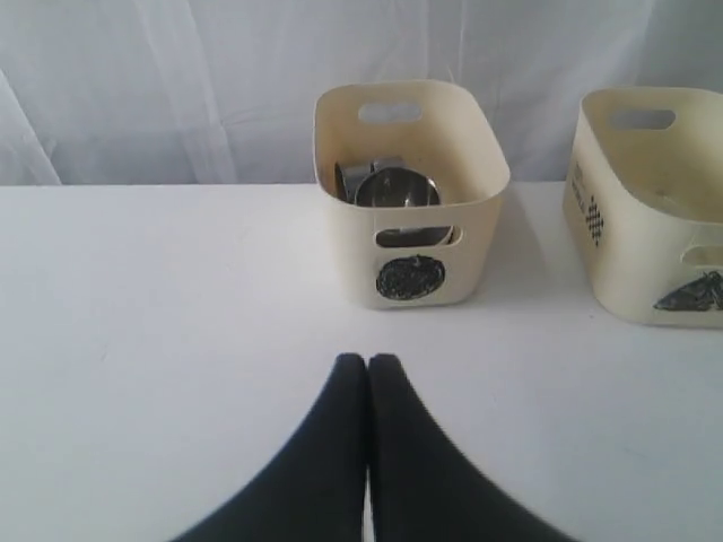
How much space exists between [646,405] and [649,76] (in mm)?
424

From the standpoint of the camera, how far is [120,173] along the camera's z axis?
0.831 m

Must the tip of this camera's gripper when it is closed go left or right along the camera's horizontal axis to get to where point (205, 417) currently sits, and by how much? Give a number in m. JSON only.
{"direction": "left", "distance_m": 0.136}

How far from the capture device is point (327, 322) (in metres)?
0.567

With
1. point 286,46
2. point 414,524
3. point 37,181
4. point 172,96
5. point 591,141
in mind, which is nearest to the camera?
point 414,524

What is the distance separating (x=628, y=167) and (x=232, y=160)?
528mm

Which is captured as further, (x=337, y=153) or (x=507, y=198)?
(x=507, y=198)

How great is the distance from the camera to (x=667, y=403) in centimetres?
48.8

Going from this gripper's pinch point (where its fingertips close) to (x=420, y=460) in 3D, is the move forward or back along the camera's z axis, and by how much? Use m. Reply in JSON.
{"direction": "back", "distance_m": 0.043}

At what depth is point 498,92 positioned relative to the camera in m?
0.727

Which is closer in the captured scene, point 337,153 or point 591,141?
point 591,141

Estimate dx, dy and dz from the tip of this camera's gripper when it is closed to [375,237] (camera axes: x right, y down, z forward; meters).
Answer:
(0.013, -0.039, 0.372)

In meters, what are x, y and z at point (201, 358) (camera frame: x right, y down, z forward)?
(-0.152, 0.108, 0.536)

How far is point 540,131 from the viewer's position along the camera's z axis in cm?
76.2

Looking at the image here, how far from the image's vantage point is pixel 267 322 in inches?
22.41

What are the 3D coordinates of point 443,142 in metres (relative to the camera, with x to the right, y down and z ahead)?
(0.104, -0.128, 0.688)

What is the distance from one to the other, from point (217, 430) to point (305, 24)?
0.477 metres

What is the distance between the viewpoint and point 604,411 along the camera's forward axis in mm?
483

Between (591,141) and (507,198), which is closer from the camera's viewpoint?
(591,141)

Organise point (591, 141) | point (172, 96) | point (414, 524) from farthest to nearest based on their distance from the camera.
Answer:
1. point (172, 96)
2. point (591, 141)
3. point (414, 524)

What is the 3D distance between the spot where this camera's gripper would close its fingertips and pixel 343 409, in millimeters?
29

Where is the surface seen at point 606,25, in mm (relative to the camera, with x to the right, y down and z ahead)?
(291, -261, 664)

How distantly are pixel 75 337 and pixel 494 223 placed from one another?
1.397 ft

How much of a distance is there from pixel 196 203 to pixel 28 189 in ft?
0.788

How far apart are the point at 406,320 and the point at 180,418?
9.09 inches

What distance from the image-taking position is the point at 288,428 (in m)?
0.477

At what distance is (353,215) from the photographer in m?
0.472
